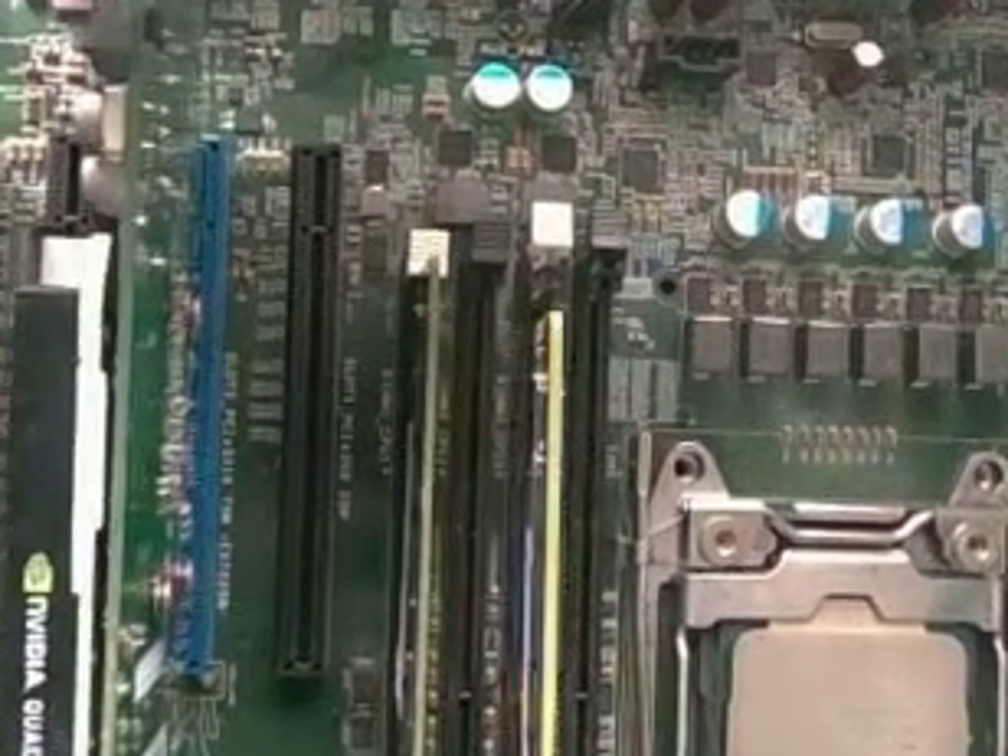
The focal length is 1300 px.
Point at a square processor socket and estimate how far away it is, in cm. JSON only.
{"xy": [846, 708], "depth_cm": 22.8}
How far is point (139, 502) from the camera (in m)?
0.165
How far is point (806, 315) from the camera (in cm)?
23.5
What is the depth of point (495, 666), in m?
0.227
